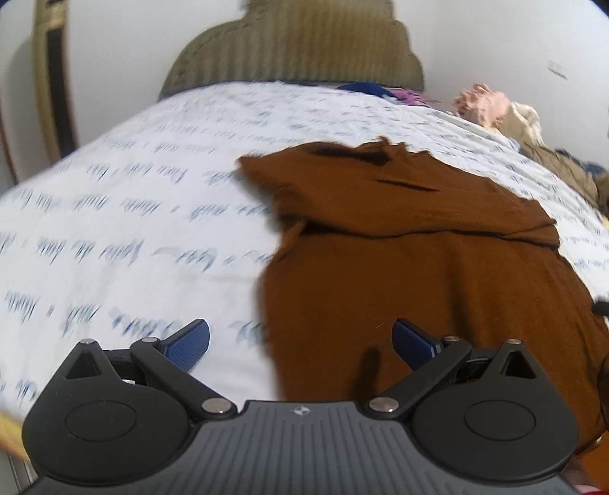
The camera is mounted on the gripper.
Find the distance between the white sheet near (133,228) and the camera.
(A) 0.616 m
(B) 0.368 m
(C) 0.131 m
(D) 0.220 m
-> D
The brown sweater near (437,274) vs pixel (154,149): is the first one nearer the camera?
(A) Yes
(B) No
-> A
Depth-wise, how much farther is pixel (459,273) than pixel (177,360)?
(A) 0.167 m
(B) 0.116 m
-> B
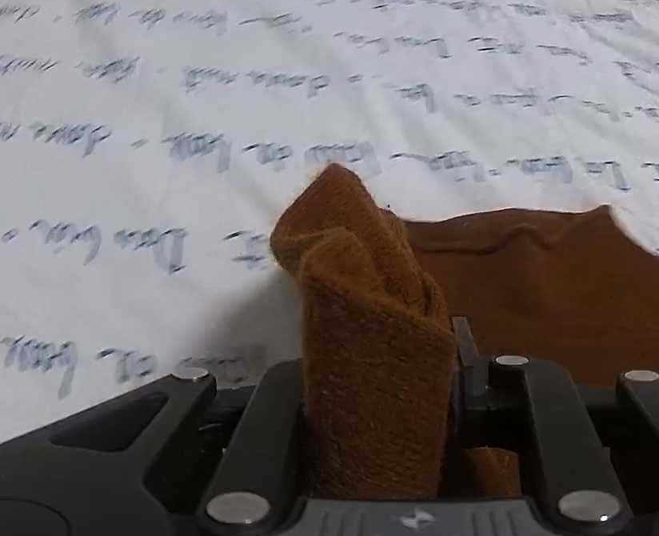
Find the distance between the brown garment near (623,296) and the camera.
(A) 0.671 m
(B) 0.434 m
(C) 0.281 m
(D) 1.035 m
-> C
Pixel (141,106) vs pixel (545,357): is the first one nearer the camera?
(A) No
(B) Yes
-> A
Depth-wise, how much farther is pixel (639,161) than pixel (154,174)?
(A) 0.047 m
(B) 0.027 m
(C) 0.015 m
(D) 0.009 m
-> A
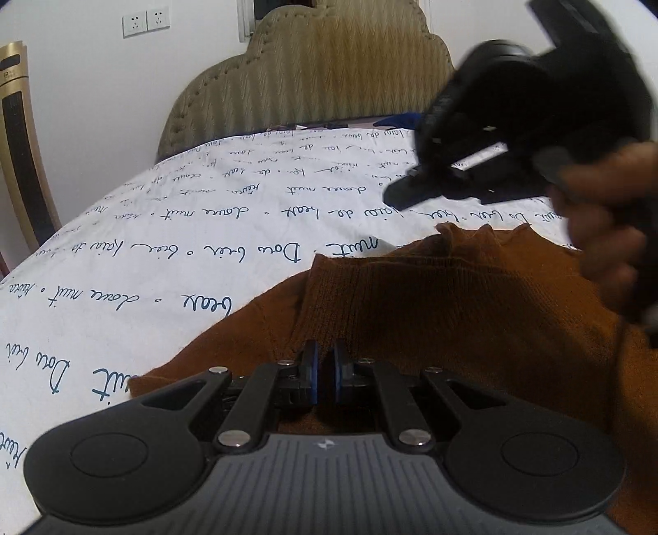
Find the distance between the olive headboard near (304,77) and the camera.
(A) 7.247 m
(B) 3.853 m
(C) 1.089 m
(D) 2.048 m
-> C
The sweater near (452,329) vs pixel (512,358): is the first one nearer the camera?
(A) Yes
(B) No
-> B
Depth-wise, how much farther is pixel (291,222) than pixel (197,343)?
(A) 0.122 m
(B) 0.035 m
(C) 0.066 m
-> A
